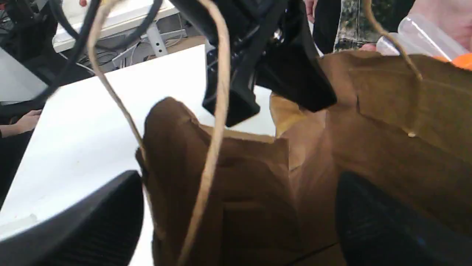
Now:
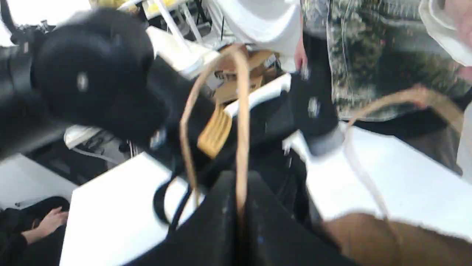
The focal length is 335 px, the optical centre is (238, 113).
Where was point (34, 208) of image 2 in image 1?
[13, 107]
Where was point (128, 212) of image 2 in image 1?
[103, 117]
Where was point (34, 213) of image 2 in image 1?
[13, 112]
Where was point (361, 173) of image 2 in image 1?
hidden
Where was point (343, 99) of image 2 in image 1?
[347, 41]
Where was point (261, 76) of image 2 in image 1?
hidden
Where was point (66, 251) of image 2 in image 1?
[32, 142]
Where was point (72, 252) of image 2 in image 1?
[39, 144]
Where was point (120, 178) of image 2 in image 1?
[101, 86]
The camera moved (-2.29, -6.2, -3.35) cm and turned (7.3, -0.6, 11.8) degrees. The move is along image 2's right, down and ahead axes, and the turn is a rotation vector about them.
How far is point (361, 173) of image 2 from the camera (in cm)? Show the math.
Match in image 1: hidden, so can't triangulate
Estimated depth ≈ 60.8 cm
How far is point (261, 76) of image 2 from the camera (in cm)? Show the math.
Match in image 1: hidden, so can't triangulate
Estimated depth ≈ 285.2 cm
